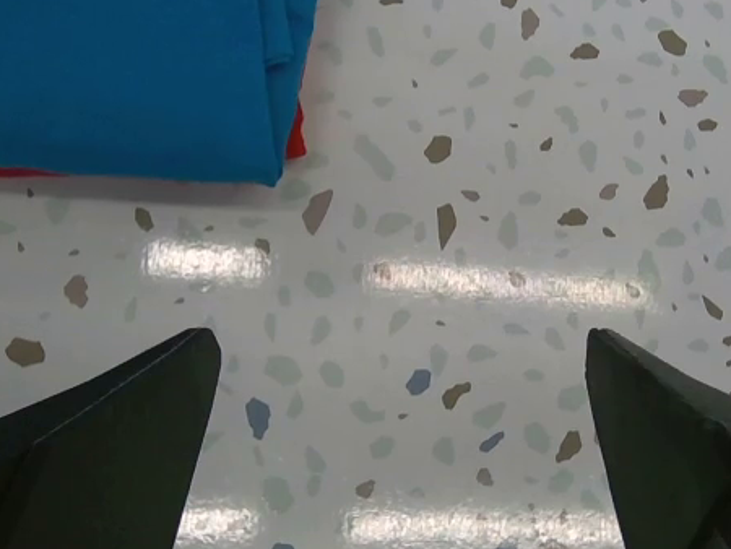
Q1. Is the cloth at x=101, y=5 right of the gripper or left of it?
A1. left

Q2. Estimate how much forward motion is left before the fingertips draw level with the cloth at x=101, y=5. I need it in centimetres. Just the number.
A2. 18.5

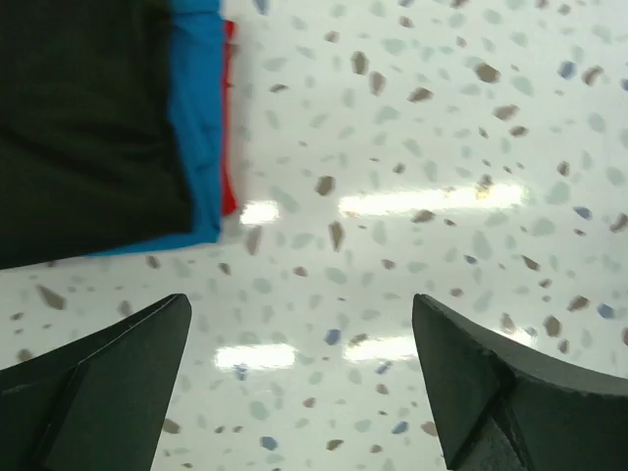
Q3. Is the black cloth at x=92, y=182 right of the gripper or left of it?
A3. left

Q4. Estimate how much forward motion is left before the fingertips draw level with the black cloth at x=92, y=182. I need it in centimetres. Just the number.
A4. 10.9

